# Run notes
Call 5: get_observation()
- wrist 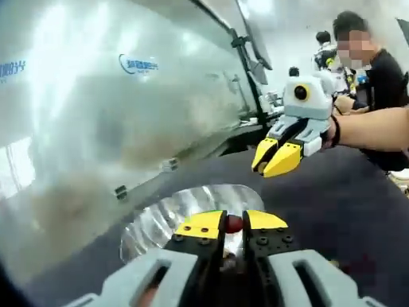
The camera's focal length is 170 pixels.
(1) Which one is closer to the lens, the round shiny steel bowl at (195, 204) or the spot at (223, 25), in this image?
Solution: round shiny steel bowl at (195, 204)
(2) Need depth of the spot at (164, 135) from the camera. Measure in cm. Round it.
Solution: 82
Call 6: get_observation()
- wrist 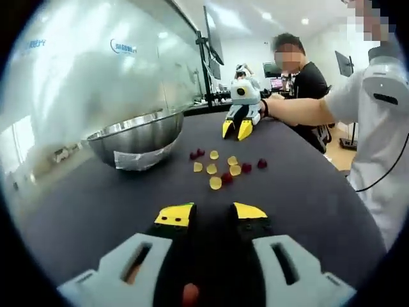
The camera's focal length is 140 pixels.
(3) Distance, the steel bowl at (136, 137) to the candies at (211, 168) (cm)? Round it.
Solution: 12
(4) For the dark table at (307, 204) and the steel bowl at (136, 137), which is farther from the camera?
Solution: steel bowl
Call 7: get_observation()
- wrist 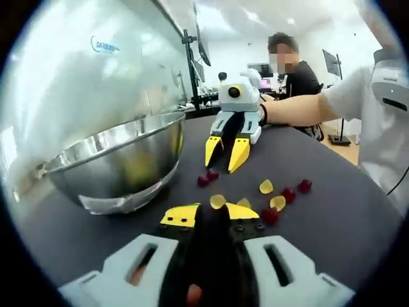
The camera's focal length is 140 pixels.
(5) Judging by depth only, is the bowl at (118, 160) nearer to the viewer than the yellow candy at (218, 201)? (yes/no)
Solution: yes
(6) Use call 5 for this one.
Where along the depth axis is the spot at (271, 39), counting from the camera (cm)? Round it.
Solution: 276
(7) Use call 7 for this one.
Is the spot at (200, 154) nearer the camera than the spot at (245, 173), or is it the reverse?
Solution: spot at (245, 173)
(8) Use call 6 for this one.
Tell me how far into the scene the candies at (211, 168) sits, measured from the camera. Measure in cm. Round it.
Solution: 20
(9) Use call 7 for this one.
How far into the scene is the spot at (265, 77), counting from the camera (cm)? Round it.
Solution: 277
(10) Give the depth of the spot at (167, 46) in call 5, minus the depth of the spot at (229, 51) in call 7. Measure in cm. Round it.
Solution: -201
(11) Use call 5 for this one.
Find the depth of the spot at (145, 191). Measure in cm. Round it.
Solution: 68
